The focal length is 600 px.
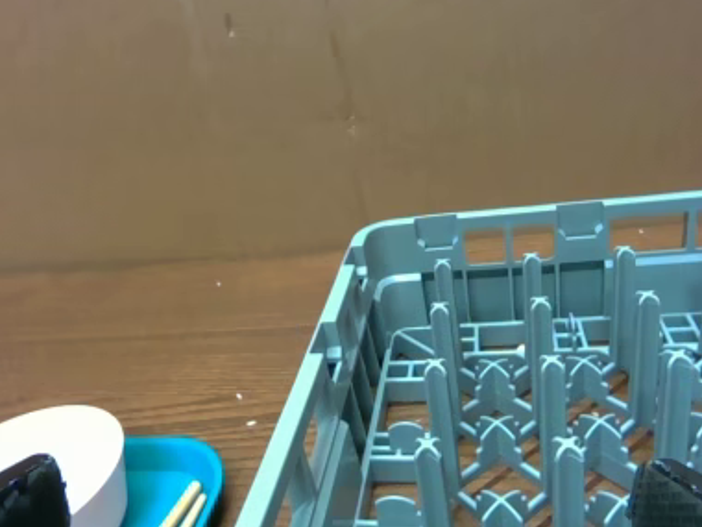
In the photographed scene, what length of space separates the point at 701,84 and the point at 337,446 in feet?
1.486

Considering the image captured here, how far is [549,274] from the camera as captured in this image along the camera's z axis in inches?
16.46

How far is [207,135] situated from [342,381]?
399 mm

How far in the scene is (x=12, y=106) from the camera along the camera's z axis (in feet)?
2.183

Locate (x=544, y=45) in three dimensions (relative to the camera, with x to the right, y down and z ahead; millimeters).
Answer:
(170, -191, 527)

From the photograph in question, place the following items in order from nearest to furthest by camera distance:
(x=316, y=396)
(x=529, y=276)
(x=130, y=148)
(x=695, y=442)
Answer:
(x=316, y=396) < (x=695, y=442) < (x=529, y=276) < (x=130, y=148)

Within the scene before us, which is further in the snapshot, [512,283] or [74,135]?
[74,135]

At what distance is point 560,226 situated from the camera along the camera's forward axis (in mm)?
401

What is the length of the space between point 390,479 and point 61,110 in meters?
0.546

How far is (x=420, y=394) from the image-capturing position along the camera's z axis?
0.399 meters

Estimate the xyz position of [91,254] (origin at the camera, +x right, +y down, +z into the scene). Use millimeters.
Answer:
(-318, -11, 733)

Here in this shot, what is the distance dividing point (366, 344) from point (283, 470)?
0.562ft

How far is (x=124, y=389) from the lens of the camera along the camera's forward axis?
1.566 ft

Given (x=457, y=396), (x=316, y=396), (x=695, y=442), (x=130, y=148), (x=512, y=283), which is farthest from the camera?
(x=130, y=148)

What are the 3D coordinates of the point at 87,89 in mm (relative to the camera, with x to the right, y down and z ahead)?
(-280, -185, 637)

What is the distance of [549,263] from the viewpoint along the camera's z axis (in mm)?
413

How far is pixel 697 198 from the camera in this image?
0.373 meters

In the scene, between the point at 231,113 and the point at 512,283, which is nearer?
the point at 512,283

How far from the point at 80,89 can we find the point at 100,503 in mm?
480

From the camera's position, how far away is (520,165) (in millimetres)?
576

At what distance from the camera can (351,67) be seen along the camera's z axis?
570mm

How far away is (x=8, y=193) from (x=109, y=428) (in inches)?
19.33

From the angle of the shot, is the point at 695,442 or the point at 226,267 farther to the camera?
the point at 226,267
